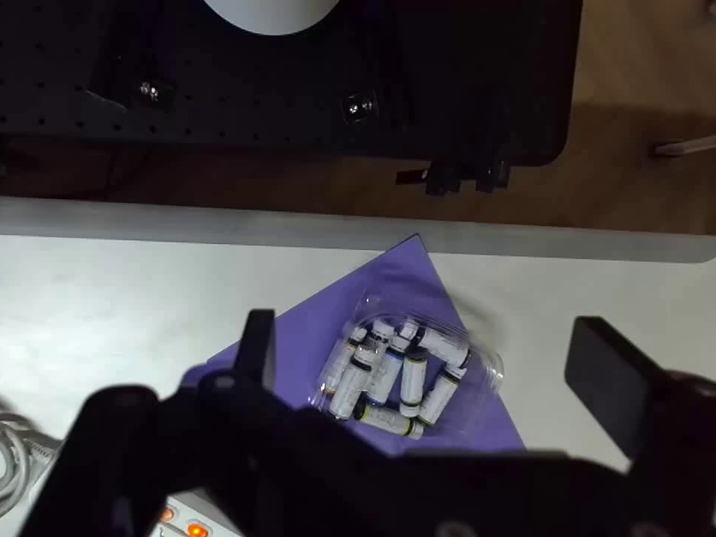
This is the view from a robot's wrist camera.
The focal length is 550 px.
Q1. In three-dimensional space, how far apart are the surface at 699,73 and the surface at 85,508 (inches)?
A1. The distance is about 73 inches.

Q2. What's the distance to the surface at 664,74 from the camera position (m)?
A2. 1.53 metres from the camera.

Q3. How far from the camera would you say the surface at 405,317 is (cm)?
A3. Around 59 centimetres.

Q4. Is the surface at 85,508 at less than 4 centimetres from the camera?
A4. No

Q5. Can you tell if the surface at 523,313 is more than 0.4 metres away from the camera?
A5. Yes

